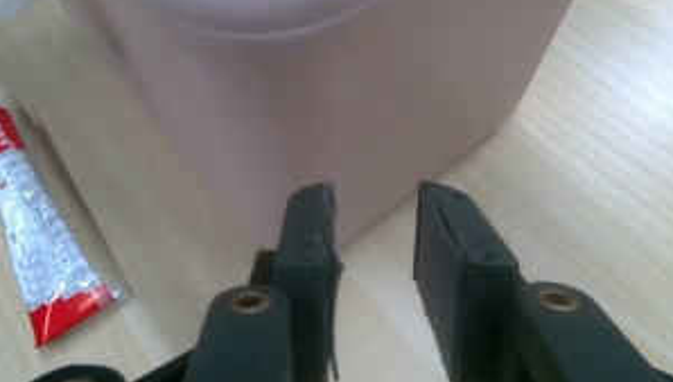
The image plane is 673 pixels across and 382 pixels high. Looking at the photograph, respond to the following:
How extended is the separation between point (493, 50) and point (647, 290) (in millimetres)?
118

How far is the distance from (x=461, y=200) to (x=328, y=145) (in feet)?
0.16

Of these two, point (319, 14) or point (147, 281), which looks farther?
point (147, 281)

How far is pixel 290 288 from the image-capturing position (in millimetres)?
73

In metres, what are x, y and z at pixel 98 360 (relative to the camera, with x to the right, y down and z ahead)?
(-0.089, 0.064, 0.182)

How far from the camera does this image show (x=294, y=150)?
0.13m

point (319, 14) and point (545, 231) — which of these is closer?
point (319, 14)

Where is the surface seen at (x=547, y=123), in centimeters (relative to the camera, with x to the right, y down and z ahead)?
(10.2, -3.3, 23.8)

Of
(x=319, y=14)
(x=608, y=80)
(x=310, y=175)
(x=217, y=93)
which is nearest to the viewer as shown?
(x=319, y=14)

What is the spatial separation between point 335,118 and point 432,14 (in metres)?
0.04

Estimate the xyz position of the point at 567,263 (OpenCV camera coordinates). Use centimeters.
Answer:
(9.5, 3.0, 20.3)

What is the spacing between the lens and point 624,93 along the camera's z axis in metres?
0.25

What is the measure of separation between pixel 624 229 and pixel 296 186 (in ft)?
0.51

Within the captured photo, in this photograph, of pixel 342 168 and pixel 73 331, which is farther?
pixel 73 331

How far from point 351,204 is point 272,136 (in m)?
0.06

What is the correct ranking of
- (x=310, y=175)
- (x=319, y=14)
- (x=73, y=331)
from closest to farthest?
1. (x=319, y=14)
2. (x=310, y=175)
3. (x=73, y=331)

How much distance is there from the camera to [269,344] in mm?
61

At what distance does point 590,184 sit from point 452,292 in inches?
6.83

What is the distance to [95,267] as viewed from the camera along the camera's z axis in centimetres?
20.0

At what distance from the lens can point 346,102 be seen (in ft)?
0.41

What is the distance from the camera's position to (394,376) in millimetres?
180

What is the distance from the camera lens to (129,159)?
226mm

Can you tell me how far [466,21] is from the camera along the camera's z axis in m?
0.13
